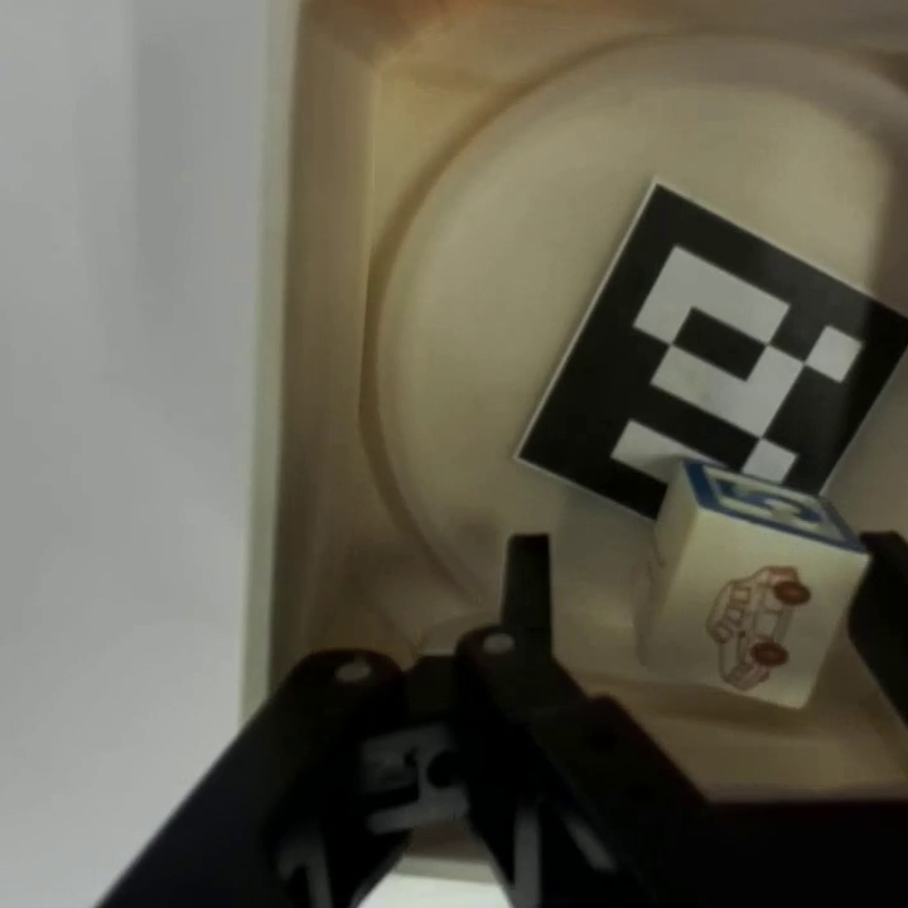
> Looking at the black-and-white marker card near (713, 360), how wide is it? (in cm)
5.3 centimetres
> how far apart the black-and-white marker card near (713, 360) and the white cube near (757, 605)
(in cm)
4.4 centimetres
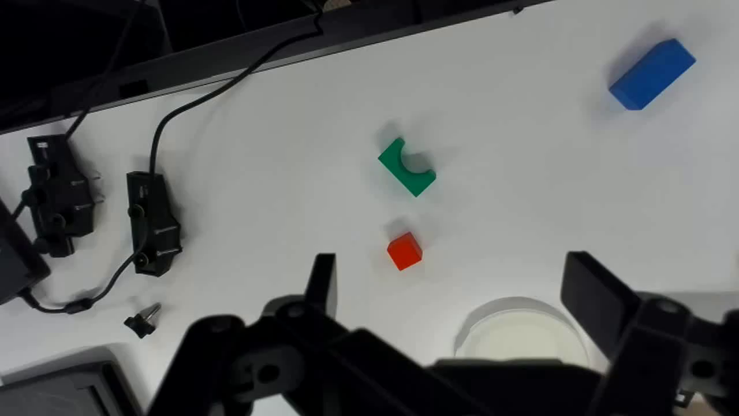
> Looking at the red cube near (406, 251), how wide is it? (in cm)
3.5 centimetres
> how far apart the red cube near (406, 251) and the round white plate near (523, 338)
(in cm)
17.7 centimetres
